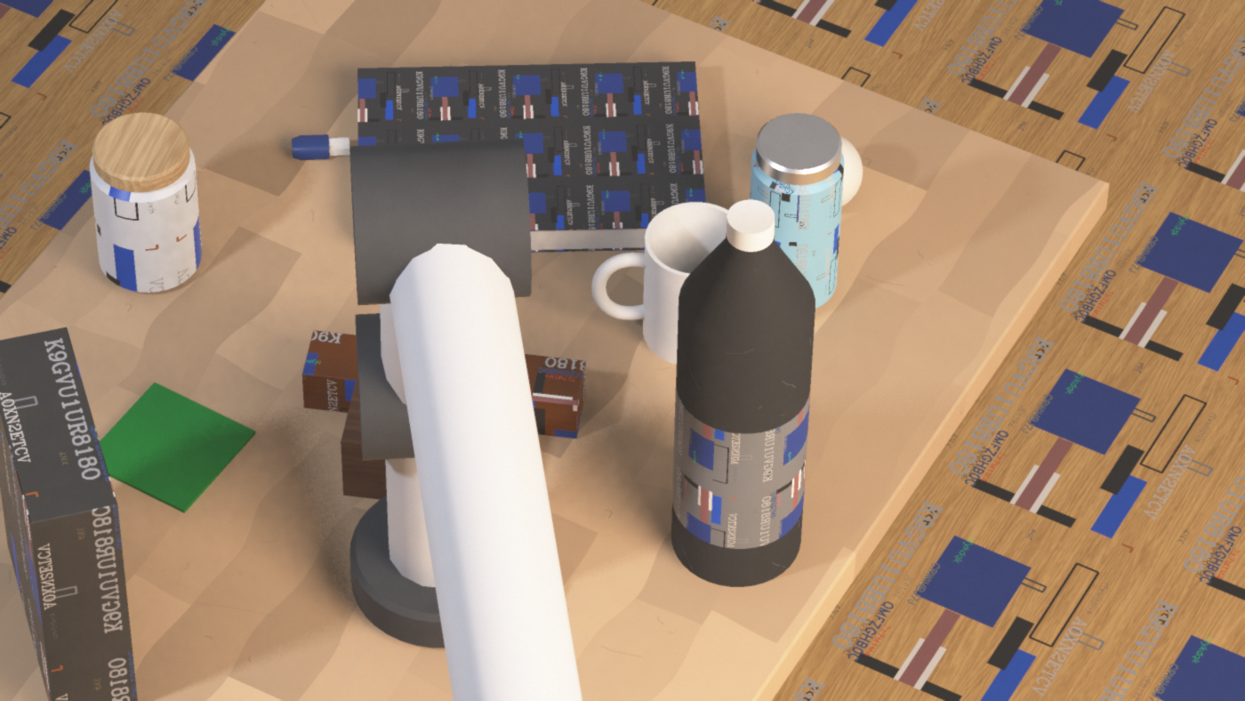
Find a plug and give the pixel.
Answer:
(318, 147)

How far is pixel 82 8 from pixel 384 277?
2.064m

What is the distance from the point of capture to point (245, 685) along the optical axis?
3.121 meters

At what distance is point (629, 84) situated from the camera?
3.473 m

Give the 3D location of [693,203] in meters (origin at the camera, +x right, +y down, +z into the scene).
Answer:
(0.049, -0.102, 3.297)

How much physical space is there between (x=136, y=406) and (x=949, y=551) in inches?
47.63

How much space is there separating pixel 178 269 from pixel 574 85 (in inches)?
13.19

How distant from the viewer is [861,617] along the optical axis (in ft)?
13.942

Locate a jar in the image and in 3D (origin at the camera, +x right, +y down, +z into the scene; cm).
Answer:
(145, 203), at (-33.0, -10.2, 328.4)

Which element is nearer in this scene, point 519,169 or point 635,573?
point 519,169

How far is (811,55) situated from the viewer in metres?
4.738

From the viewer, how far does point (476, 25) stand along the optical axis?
3547 mm

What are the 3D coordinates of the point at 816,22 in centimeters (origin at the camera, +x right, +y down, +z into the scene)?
(19.5, -32.9, 477.0)

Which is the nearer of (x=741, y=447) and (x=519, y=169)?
(x=519, y=169)

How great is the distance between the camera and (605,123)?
344.6cm

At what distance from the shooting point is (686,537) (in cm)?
317.1

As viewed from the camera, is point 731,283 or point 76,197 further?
point 76,197

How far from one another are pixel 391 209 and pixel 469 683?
287 mm

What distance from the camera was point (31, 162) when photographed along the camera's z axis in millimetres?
4623
